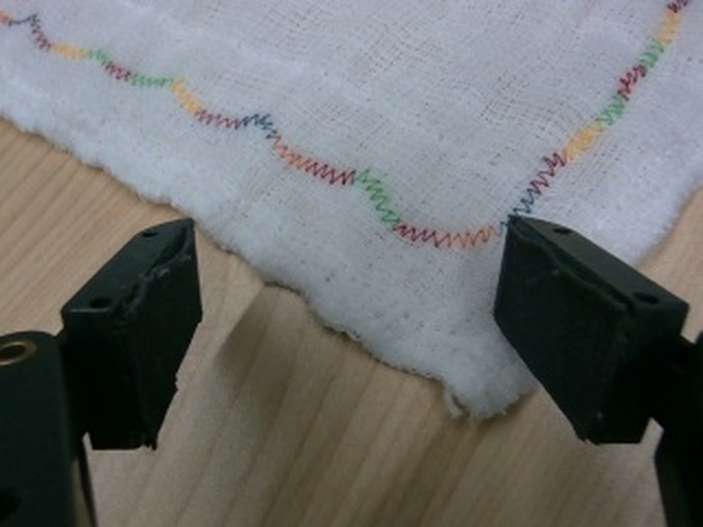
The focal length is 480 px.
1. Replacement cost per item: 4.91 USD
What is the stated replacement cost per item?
4.91 USD
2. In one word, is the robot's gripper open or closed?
Open
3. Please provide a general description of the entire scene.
A white cloth with wavy, multicoloured zigzag stitching near its edges lies on a light wooden surface. Two black gripper fingers extend into view from the left and right, with a corner of the cloth between them.
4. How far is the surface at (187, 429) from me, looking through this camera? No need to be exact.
Somewhere near 103 mm.
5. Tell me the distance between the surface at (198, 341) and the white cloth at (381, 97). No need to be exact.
roughly 79 mm
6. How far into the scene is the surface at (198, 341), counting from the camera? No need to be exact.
It's 110 mm away.
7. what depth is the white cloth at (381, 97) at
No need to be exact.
That's 129 mm.
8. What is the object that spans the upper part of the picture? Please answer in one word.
Cloth
